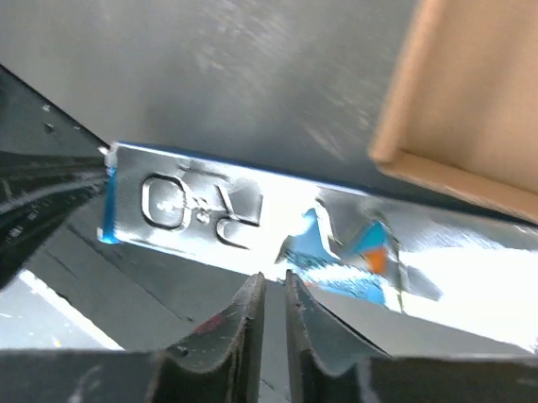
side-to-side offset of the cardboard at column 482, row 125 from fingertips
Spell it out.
Right: nine centimetres

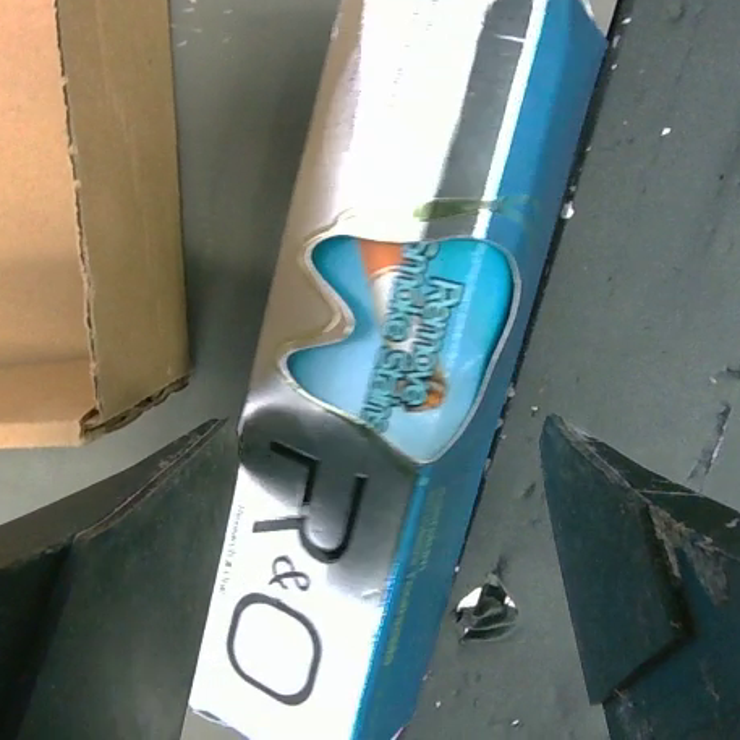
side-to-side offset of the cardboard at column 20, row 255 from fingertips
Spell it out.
Left: ten centimetres

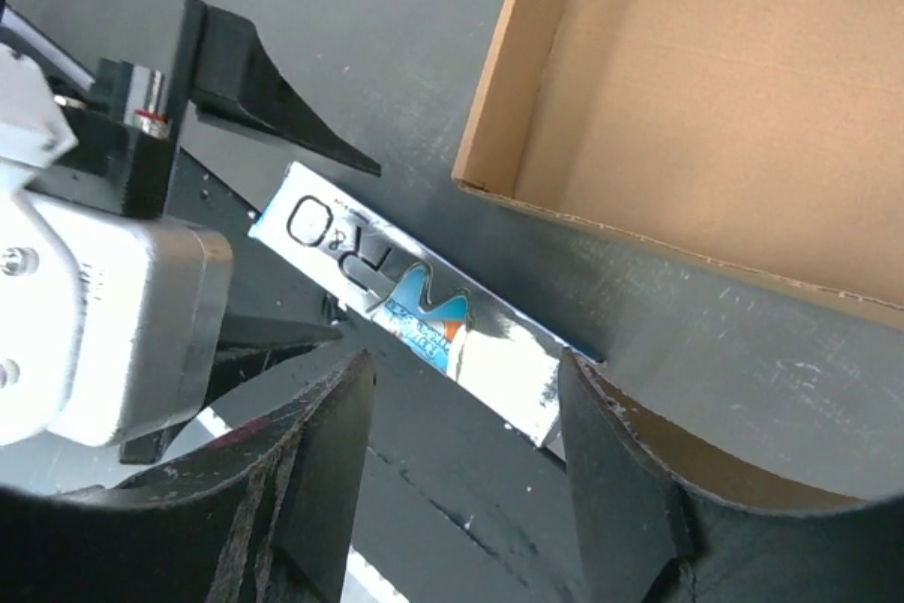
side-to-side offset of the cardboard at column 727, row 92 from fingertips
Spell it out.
Right: twelve centimetres

